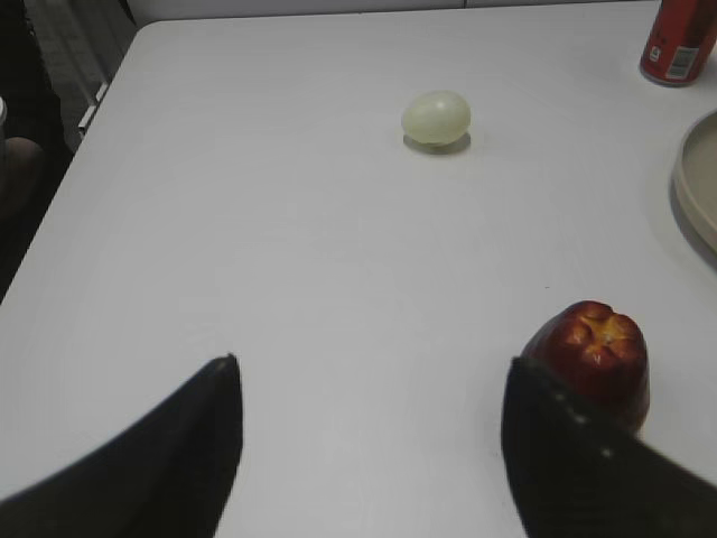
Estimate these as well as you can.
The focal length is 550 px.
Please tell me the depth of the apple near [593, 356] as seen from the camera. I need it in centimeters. Maybe 28.1 cm.
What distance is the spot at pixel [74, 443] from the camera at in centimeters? Approximately 32.6 cm.
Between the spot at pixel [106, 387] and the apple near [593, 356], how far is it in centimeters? 28.7 cm or so.
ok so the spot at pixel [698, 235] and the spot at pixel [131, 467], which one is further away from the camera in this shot The spot at pixel [698, 235] is more distant.
